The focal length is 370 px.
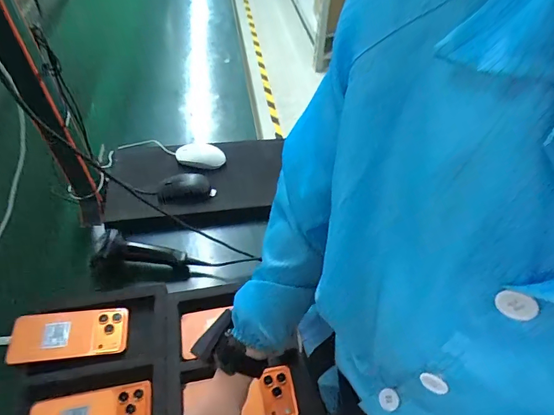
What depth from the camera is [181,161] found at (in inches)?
32.63

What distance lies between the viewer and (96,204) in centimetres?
75.1

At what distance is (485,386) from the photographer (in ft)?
0.795

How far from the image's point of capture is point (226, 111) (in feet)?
3.655

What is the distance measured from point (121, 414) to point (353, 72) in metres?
0.544

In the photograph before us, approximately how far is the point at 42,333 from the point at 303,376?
407mm

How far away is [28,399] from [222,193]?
1.523ft

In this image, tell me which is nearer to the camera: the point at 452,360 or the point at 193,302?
the point at 452,360

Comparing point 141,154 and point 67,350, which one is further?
point 141,154

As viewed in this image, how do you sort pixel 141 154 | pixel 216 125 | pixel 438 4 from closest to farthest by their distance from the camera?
pixel 438 4 < pixel 141 154 < pixel 216 125

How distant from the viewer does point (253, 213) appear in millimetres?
790

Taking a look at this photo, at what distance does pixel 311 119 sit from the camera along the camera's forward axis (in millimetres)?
364

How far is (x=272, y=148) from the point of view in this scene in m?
0.894

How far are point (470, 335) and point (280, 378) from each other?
39.5 cm

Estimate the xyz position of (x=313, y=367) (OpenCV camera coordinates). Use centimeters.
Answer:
(5.6, 24.8, 57.8)

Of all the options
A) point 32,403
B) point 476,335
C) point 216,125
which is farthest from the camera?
point 216,125

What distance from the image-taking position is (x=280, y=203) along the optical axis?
0.448 meters

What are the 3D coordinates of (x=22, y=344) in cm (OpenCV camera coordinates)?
(-38.1, 20.5, 55.8)

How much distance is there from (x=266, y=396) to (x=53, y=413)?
0.298 meters

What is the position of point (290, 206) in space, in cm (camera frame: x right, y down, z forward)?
(1.5, -0.2, 42.3)

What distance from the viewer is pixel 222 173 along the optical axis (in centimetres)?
82.3

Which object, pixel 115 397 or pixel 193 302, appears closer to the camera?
pixel 115 397

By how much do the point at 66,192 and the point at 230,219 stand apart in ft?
1.033
